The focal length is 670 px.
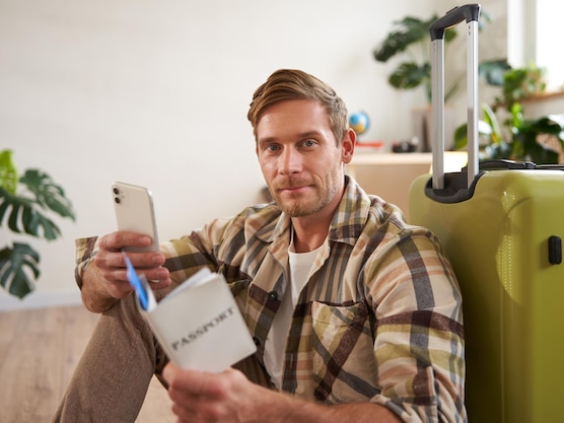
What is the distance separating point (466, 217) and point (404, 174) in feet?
6.99

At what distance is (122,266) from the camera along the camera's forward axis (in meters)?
1.26

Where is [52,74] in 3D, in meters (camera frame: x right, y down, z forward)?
(-1.28, -0.76, 3.74)

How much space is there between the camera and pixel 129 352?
52.5 inches

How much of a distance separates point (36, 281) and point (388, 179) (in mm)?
2041

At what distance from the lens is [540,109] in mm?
3546

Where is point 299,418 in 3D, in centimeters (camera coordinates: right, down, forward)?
(2, 29, 93)

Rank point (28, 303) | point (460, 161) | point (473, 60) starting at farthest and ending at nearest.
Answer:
point (28, 303), point (460, 161), point (473, 60)

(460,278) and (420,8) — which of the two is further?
(420,8)

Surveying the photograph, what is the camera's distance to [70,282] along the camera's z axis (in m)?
3.82

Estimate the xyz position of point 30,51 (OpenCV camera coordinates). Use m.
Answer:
(-1.39, -0.89, 3.71)

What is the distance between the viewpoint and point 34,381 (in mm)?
2425

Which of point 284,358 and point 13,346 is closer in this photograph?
point 284,358

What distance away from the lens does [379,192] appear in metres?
3.20

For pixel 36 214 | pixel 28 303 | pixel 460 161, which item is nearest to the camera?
pixel 460 161

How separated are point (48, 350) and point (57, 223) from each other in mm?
1104

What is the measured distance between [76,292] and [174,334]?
3191 millimetres

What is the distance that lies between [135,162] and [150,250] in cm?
279

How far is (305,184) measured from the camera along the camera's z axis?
1.34 metres

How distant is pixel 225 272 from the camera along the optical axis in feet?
4.91

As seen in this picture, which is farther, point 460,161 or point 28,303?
point 28,303

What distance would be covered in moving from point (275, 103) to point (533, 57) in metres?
2.82

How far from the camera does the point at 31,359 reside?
2.72m
